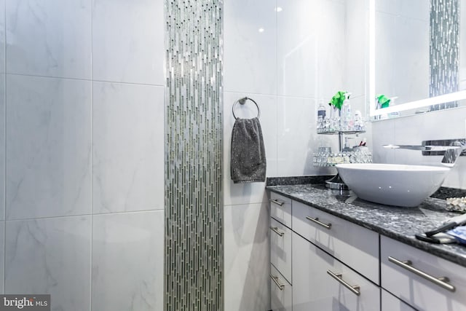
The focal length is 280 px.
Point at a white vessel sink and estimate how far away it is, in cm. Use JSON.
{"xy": [392, 182], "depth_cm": 108.0}
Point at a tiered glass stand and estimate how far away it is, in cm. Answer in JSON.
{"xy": [337, 178], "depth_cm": 157.6}
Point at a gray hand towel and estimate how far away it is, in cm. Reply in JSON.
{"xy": [247, 151], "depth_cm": 156.8}
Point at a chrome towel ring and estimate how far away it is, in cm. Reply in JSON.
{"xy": [243, 103], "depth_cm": 165.3}
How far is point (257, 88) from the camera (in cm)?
168.1
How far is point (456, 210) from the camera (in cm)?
106.7
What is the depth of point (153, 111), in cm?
149.7
